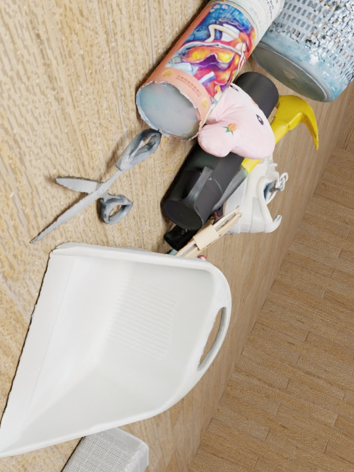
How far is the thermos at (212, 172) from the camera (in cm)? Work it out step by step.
Opposite edges: (270, 80), (177, 225)
Physical span across the line of sight ~ 23.1 cm
Apparent span = sqrt((270 - 177)**2 + (225 - 80)**2) = 172 px
Focal length ~ 600 px
Distance = focal length * physical span / apparent span = 600 * 23.1 / 172 = 80.6 cm
